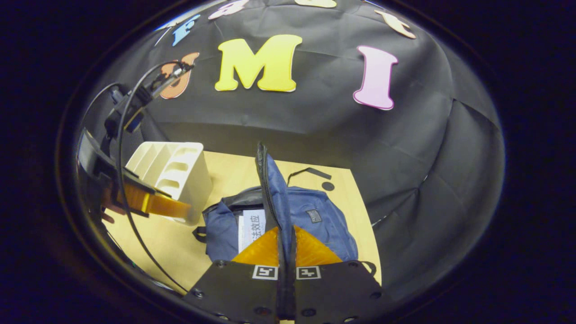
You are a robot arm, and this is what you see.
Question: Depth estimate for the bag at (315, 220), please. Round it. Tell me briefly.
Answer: The estimated depth of the bag at (315, 220) from the camera is 43 cm.

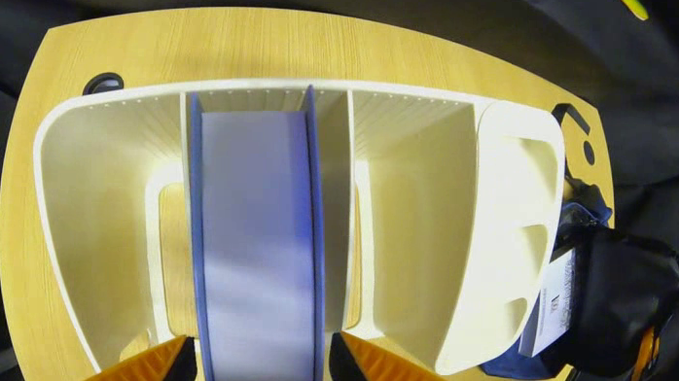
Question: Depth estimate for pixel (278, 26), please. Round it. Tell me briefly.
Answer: The estimated depth of pixel (278, 26) from the camera is 32 cm.

